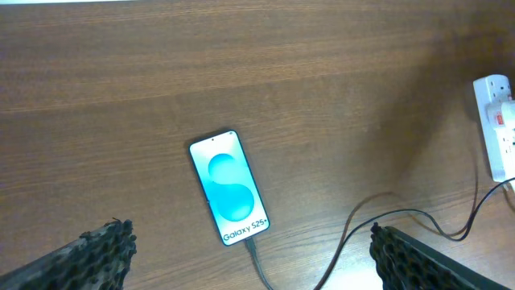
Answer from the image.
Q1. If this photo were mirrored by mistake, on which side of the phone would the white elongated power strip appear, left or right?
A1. left

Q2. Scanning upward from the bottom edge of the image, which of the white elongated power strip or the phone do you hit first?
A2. the phone

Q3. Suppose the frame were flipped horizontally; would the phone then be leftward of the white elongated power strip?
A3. no

